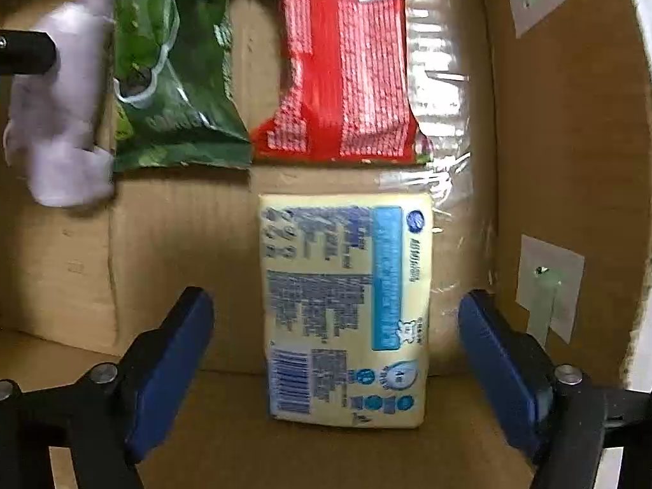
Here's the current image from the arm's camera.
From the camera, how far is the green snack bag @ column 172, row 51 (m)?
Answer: 0.132 m
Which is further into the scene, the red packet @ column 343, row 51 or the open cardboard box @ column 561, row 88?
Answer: the red packet
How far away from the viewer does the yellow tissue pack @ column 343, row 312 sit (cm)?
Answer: 12.7 cm
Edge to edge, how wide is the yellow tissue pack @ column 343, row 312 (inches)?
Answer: 2.2 in
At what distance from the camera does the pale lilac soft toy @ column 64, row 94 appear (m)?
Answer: 0.137 m
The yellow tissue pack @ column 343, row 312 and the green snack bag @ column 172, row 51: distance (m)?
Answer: 0.113 m
